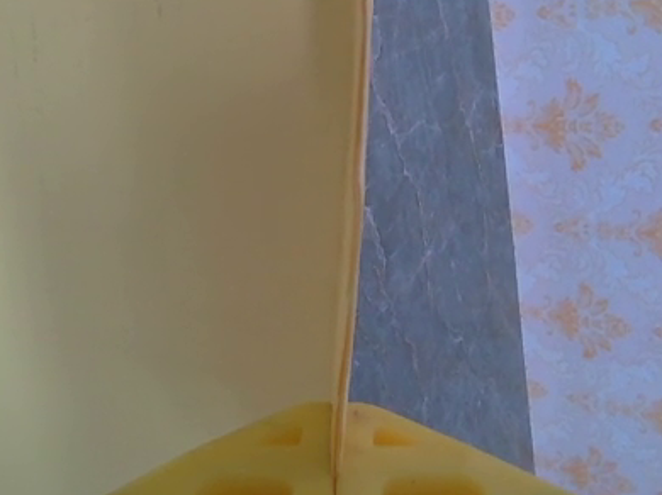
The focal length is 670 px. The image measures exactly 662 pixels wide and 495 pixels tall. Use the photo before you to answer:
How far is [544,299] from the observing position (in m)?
0.479

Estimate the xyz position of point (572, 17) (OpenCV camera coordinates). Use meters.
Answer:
(0.143, -0.135, 0.378)

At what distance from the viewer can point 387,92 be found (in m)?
0.301

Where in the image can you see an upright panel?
(95, 209)

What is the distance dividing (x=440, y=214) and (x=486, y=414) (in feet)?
0.503

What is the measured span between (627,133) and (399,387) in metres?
0.207

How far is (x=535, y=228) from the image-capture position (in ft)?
1.500

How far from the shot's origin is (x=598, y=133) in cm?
40.2

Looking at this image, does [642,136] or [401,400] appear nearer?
[401,400]

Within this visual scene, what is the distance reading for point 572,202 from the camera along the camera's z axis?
433 mm

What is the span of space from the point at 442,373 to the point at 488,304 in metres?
0.064

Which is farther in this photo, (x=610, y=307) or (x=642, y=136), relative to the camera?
(x=610, y=307)

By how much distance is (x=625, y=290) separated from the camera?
44.2 cm

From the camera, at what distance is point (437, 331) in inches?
14.45

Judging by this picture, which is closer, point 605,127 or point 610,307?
point 605,127

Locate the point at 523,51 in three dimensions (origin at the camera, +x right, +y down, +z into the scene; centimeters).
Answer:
(12.0, -12.3, 40.4)

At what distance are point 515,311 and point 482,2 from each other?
0.206 m

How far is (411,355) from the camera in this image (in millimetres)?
347
